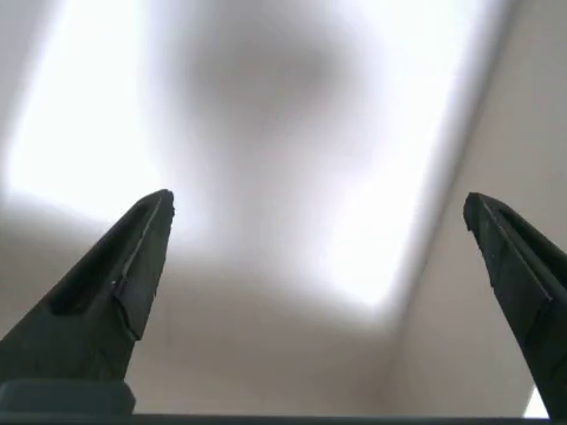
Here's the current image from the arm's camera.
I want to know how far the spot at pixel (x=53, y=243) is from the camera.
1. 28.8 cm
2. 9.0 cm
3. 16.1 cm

1.

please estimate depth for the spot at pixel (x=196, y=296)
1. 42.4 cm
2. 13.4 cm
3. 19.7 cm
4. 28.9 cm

4.

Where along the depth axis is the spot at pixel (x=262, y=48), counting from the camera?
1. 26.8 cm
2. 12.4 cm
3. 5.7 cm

1.

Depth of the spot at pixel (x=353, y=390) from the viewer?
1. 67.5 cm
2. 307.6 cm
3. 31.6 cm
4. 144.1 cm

3.

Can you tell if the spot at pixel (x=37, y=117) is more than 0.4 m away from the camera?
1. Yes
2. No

2.

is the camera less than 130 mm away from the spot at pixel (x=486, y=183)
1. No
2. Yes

1.

